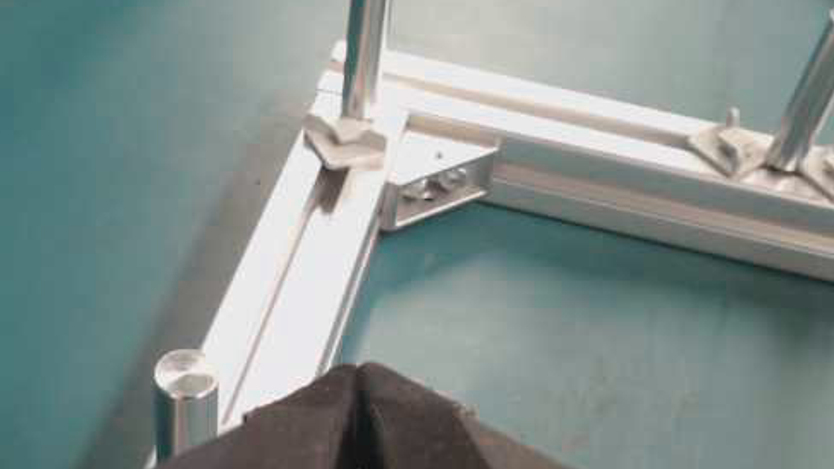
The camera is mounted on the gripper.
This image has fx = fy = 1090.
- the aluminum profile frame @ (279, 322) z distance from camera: 28.8 centimeters
